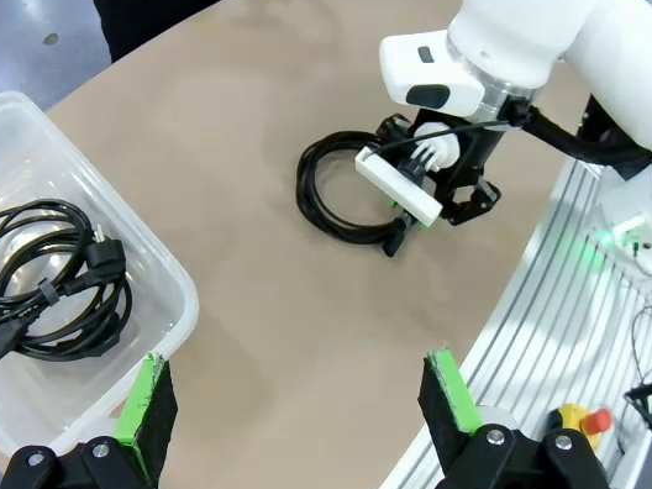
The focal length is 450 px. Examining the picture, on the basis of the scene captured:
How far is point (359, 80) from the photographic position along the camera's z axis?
0.63m

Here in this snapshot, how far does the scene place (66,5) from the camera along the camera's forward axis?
172.3 centimetres

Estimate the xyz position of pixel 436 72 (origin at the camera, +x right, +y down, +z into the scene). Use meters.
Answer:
(0.082, -0.126, 0.306)

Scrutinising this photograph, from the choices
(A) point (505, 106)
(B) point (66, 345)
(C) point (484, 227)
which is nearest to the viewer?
(A) point (505, 106)

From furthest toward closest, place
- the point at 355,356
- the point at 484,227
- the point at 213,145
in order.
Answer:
the point at 484,227 → the point at 213,145 → the point at 355,356

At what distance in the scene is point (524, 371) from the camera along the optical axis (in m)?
0.66

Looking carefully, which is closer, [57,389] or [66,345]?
[66,345]

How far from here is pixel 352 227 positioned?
1.656 ft

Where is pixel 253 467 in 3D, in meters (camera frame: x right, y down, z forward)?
(-0.067, 0.213, 0.388)

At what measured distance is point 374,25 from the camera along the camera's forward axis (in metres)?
0.69

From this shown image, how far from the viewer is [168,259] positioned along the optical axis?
0.34m

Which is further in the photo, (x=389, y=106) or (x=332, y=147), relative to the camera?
(x=389, y=106)

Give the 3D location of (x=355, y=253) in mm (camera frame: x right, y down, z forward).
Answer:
(33, 10, 507)

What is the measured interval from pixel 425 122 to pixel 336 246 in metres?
0.20

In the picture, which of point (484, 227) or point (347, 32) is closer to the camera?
point (484, 227)

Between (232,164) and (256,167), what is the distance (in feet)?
0.09

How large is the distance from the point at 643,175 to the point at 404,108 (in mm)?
562

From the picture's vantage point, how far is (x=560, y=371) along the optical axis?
67.6 centimetres

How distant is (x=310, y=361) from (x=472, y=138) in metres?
0.26

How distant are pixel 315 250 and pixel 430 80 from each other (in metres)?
0.25

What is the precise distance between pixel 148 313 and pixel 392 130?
28.9 cm

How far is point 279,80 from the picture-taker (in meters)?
0.59

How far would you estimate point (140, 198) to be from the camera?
1.557 ft
